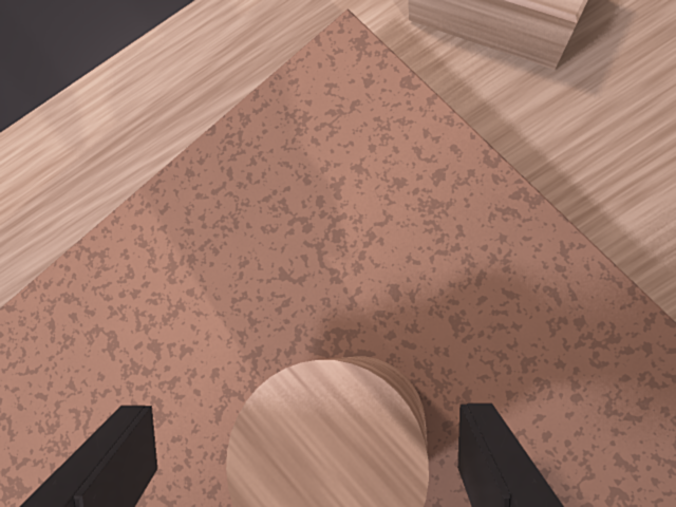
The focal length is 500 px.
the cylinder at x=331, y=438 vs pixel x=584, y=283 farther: Pixel x=584, y=283.
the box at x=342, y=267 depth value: 17.2 centimetres.
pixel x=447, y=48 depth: 20.9 centimetres.
